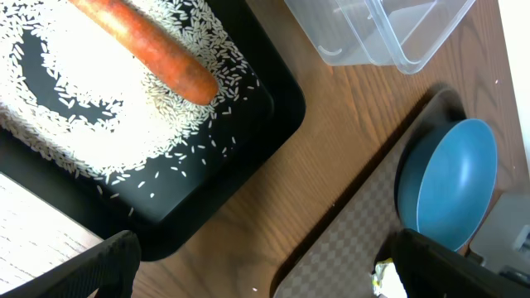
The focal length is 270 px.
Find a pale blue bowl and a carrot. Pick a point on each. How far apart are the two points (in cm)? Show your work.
Pale blue bowl: pixel (448, 177), depth ≈ 42.8 cm
Carrot: pixel (166, 58), depth ≈ 18.7 cm
Offset in the image plane ≈ 37.7 cm
Depth offset = 42.8 - 18.7 = 24.1 cm
Distance = √(offset in the image plane² + depth offset²) = √(37.7² + 24.1²) = 44.7 cm
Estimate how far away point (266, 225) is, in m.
0.290
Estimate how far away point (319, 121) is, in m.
0.298
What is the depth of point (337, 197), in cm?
33.3
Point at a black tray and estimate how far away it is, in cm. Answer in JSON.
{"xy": [166, 219], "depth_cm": 23.2}
